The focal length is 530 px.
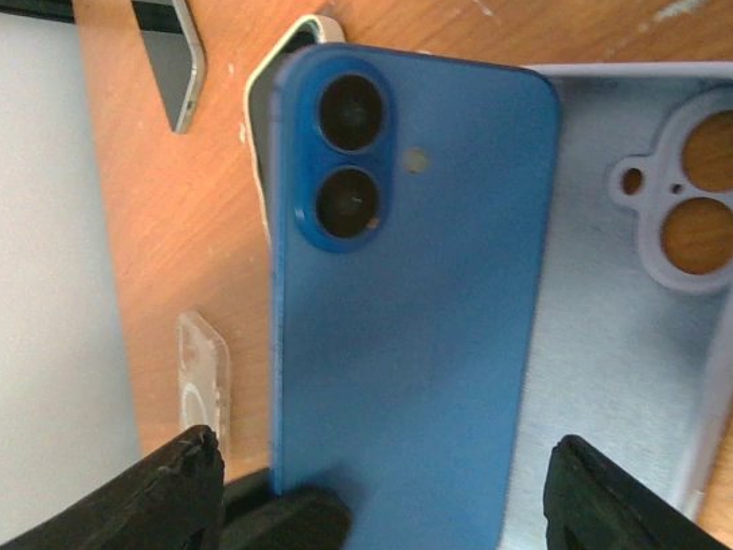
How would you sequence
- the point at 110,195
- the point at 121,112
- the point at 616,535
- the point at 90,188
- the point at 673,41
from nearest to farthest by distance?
the point at 616,535
the point at 673,41
the point at 121,112
the point at 110,195
the point at 90,188

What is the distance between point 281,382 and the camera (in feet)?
0.38

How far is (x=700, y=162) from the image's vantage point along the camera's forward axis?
109 mm

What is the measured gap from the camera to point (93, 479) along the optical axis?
0.65 meters

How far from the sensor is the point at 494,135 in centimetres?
12.0

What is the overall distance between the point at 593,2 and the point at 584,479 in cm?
10.9

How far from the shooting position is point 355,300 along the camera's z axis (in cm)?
11.6

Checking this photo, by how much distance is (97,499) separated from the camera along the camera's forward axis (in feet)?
0.21

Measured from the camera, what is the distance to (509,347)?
14.1cm

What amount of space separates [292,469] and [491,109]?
0.09 meters

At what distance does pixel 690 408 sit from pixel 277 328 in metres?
0.09

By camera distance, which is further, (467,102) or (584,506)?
(467,102)

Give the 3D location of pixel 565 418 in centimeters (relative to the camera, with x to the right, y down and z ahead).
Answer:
(5.4, 3.9, 14.1)

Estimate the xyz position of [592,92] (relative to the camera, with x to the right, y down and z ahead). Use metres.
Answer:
(0.055, -0.045, 0.126)

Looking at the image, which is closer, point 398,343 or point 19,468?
point 398,343

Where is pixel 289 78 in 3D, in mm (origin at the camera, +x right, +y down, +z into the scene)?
(-14, -37, 99)

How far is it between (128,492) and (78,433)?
0.69 meters

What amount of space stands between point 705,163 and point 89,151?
77.1 cm

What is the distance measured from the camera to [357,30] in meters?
0.20

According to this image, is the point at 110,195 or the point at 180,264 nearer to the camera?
the point at 180,264

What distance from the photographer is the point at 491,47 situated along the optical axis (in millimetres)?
150

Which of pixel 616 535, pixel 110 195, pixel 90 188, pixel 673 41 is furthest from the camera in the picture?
pixel 90 188

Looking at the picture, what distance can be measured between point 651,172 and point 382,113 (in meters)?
0.06
